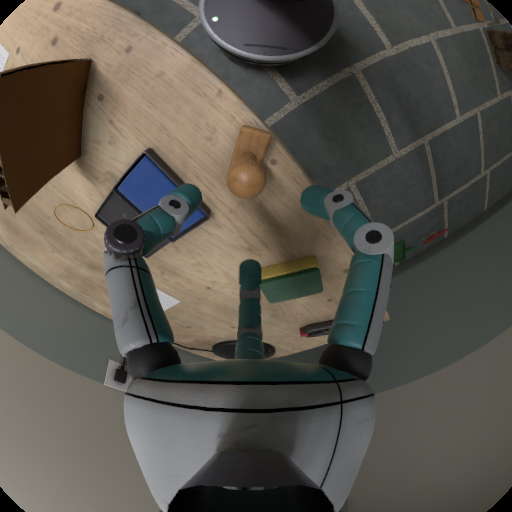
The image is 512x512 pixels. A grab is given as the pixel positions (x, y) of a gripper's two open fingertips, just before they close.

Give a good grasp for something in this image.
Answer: [[216, 168], [277, 171]]

